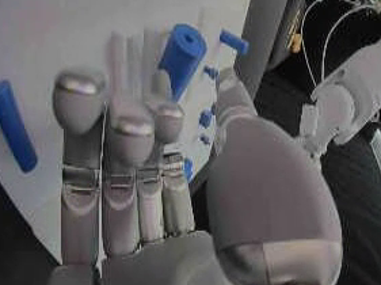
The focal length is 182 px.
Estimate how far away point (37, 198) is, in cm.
12.1
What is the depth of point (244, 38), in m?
0.352
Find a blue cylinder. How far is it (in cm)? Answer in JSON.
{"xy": [179, 59], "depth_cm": 15.1}
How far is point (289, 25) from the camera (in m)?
1.254
